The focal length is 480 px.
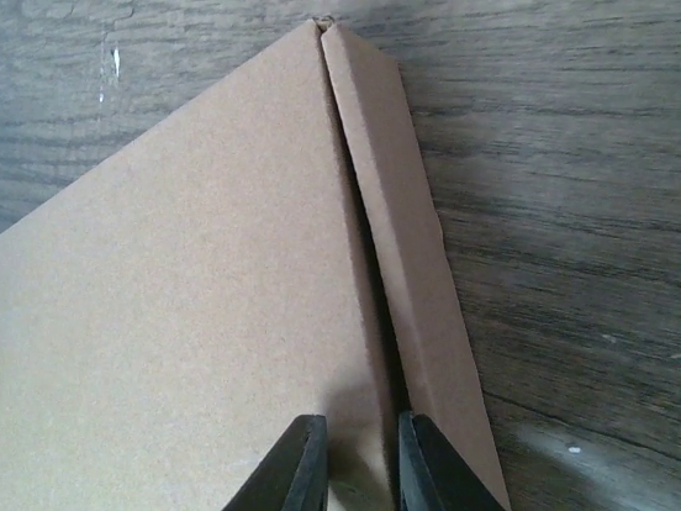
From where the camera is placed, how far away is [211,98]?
12.6 centimetres

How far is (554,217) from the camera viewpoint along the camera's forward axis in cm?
10.9

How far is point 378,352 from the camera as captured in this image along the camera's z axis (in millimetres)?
91

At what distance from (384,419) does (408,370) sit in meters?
0.010

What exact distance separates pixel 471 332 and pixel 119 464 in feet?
0.337

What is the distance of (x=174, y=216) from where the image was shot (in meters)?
0.129

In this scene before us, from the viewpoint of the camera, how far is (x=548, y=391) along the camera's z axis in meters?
0.112

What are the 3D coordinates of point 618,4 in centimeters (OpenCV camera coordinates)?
(5.8, -5.2, 9.9)

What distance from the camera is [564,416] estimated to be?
0.361ft

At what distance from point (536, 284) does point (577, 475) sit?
46mm

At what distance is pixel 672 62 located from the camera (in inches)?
3.72

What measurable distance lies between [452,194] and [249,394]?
0.069 metres

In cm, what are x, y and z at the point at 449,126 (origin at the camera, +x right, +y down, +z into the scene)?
(2.8, -3.3, 12.2)

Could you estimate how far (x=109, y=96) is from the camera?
20.4cm

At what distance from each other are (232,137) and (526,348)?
88 mm

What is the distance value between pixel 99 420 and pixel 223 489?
0.054 metres

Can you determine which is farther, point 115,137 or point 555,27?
point 115,137

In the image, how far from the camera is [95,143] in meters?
0.213

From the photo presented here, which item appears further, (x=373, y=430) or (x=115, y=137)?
(x=115, y=137)

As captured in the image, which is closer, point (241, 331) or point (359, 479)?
point (359, 479)

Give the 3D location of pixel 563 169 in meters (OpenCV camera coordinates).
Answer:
(0.050, -0.019, 0.107)

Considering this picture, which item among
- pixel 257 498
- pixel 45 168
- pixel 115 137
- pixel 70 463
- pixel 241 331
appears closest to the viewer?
pixel 257 498

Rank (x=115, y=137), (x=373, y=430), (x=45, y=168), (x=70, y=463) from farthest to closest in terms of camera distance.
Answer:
(x=45, y=168) > (x=115, y=137) > (x=70, y=463) > (x=373, y=430)
